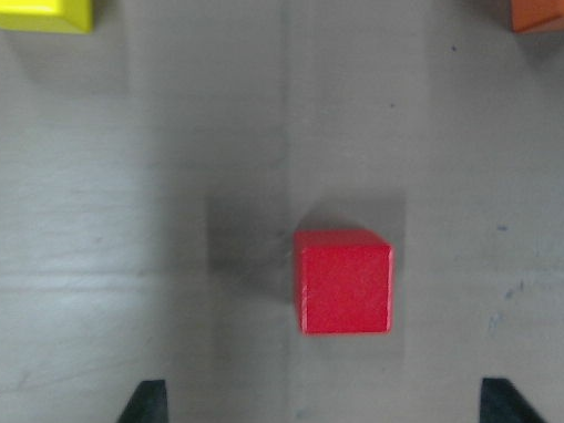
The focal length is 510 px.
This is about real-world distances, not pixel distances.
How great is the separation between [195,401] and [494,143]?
25.7 cm

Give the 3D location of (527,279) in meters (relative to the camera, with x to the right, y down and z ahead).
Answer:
(0.164, 0.046, 0.342)

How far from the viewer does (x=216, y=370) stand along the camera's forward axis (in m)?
0.34

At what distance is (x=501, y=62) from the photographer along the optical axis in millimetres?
318

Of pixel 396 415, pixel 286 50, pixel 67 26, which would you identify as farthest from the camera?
pixel 396 415

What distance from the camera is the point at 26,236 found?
318 mm

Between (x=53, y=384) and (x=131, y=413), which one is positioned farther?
(x=53, y=384)

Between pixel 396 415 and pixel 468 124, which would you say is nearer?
pixel 468 124

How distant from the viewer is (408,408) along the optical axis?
35.2cm

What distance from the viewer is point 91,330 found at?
13.00 inches

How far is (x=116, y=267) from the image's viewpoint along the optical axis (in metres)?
0.33

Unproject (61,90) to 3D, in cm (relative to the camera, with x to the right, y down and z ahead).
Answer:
(-13.1, -7.2, 30.5)

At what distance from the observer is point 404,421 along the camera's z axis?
0.35 meters

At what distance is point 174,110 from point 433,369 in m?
0.24

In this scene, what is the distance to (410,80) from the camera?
31.6 cm

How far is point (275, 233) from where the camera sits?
0.33 metres

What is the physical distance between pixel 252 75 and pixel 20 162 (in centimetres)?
14.9

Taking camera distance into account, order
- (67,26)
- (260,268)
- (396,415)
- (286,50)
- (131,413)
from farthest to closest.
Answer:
(396,415) → (260,268) → (286,50) → (67,26) → (131,413)

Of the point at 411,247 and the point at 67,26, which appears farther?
the point at 411,247

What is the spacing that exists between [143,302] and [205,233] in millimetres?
60

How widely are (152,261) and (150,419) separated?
0.20 m

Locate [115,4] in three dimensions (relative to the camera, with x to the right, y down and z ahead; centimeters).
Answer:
(-9.7, -12.0, 29.9)

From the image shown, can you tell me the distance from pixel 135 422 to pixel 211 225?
0.677ft
